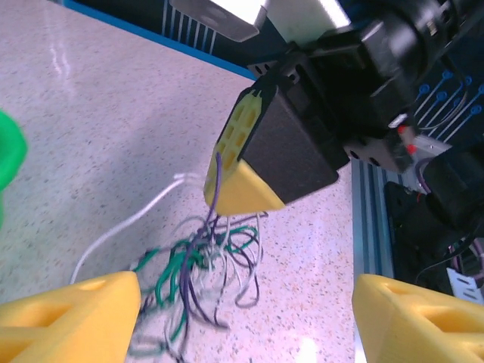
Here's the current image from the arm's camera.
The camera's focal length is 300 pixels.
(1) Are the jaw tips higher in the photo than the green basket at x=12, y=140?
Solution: no
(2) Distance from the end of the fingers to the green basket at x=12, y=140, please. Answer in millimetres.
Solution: 224 mm
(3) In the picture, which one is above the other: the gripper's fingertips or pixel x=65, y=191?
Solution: pixel x=65, y=191
